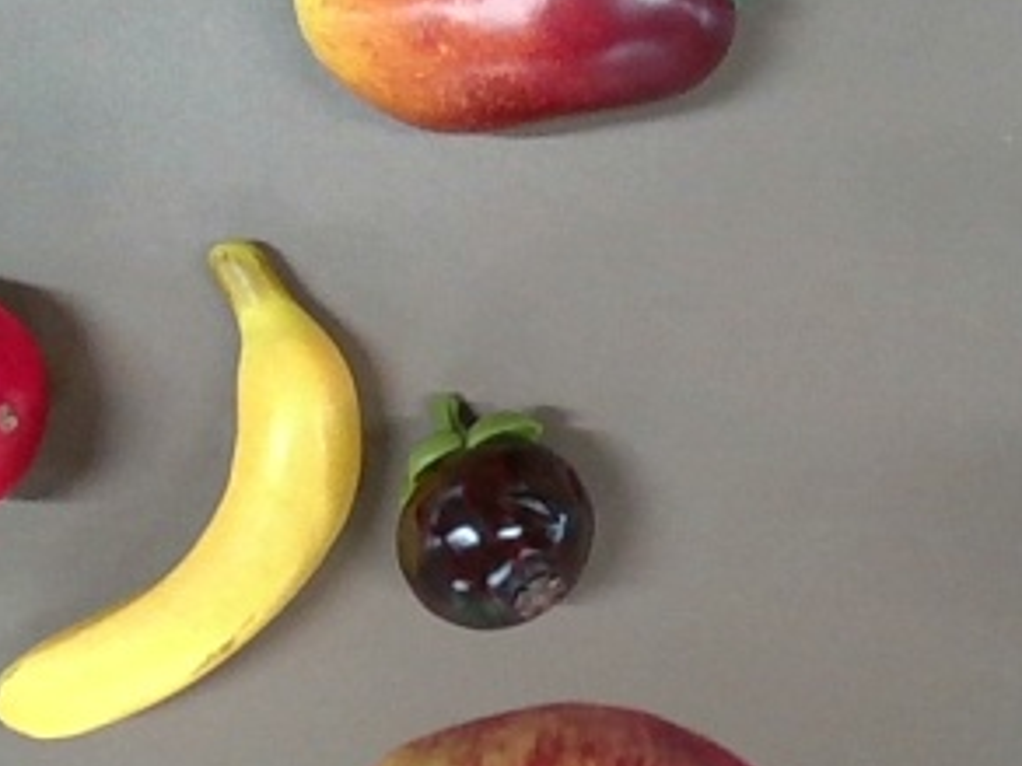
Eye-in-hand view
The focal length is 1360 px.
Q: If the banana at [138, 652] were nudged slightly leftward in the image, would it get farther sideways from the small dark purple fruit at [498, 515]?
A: Yes
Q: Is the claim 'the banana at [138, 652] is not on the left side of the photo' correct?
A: No
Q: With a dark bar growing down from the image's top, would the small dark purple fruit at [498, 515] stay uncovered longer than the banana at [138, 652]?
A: No
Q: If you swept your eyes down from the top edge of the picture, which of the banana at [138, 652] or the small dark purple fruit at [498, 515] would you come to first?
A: The small dark purple fruit
